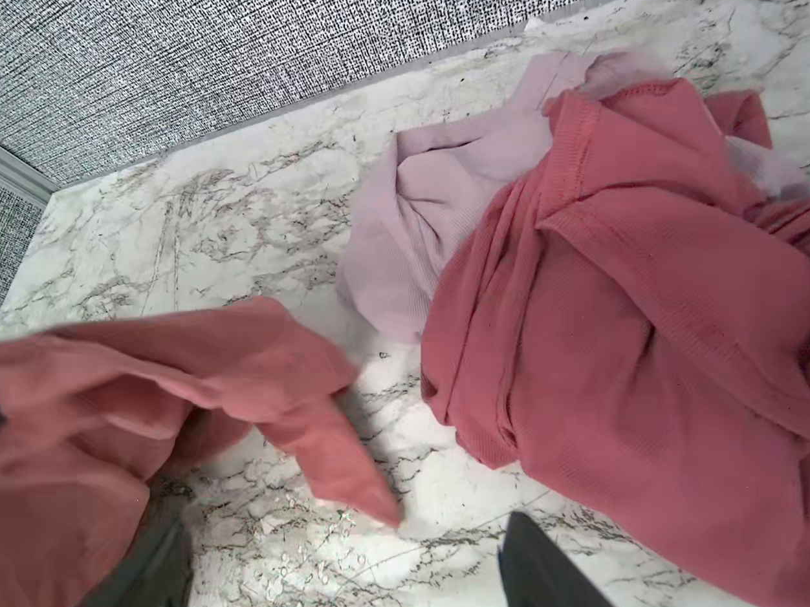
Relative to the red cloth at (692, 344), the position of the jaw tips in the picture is lower.
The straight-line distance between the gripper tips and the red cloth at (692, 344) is 172 mm.
